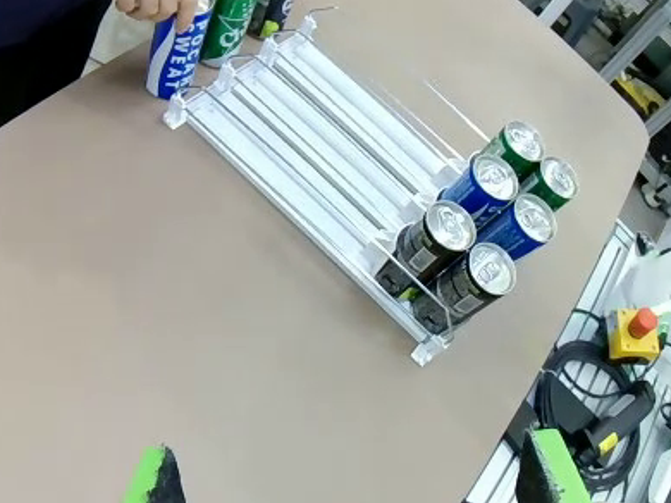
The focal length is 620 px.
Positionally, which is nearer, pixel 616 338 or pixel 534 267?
pixel 534 267

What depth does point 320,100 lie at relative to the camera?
73.0cm

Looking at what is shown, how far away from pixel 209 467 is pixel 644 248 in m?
0.91

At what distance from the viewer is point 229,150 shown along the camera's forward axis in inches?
25.51

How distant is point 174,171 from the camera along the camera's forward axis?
0.62 metres

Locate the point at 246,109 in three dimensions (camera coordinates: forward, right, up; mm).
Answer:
(685, -98, 160)

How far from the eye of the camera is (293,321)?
0.60m

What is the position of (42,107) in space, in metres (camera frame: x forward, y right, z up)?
(0.595, -0.306, 0.154)

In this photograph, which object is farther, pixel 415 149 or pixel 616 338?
pixel 616 338

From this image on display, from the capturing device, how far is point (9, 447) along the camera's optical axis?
450 millimetres

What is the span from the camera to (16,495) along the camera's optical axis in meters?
0.43

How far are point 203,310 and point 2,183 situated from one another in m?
0.24

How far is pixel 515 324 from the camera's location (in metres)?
0.70

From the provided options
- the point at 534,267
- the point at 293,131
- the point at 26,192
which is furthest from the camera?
the point at 534,267

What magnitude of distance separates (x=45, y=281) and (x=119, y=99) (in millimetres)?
225

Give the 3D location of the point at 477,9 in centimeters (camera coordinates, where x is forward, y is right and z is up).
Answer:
(97.3, 23.9, 40.3)

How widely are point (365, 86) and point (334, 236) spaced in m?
0.24

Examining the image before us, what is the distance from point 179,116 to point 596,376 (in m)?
0.72

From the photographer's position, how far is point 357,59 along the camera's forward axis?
796 millimetres

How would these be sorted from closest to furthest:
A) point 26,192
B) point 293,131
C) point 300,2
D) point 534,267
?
point 26,192 → point 293,131 → point 534,267 → point 300,2

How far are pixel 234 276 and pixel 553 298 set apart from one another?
0.40 m

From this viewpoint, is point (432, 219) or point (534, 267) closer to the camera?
point (432, 219)

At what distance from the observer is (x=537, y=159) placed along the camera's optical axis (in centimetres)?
62.1
